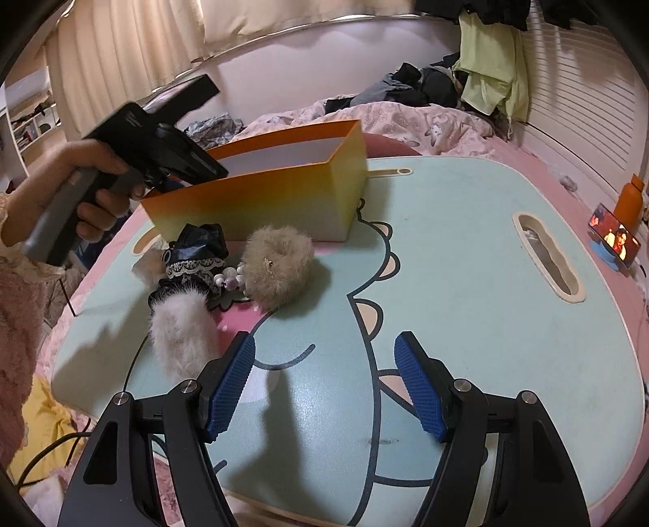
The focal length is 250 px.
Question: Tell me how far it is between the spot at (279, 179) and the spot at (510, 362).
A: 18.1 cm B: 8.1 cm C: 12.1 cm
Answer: A

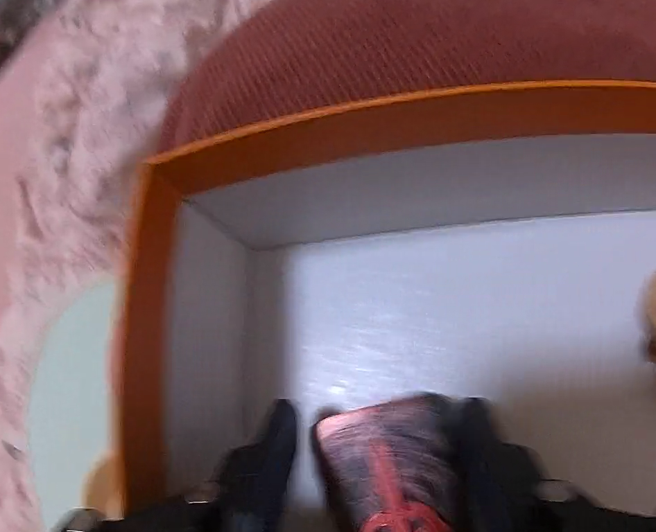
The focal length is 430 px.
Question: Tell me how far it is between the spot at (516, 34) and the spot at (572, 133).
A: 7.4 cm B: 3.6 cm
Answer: A

